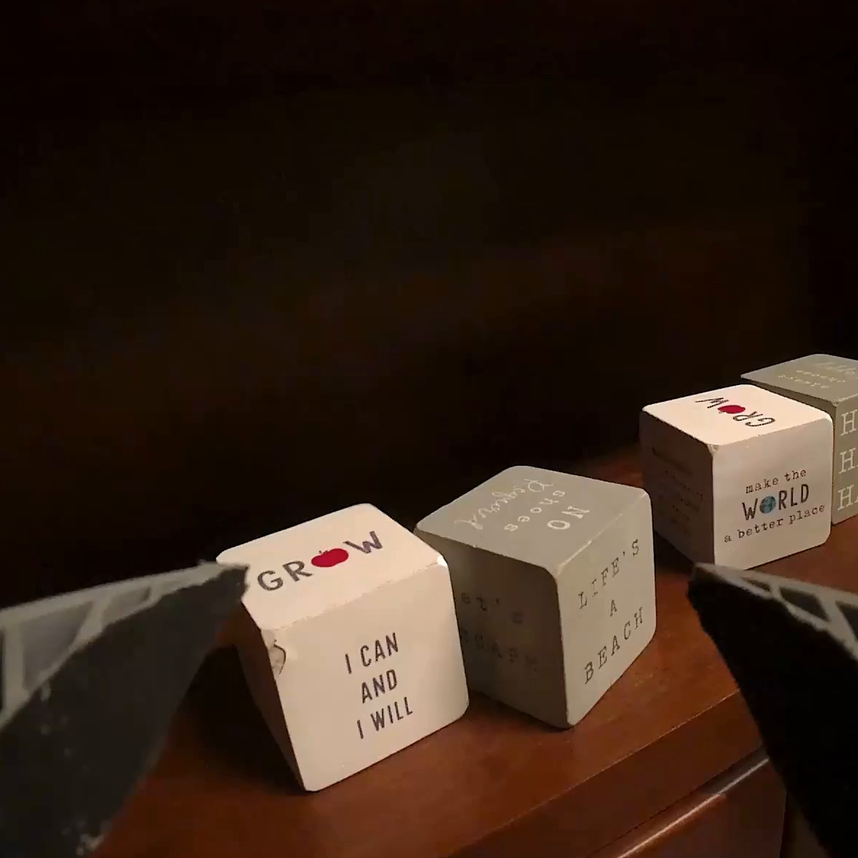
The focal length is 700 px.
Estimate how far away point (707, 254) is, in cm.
61.7
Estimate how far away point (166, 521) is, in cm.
44.8
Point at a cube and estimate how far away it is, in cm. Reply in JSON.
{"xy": [545, 550], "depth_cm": 27.0}
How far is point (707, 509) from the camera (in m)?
0.354
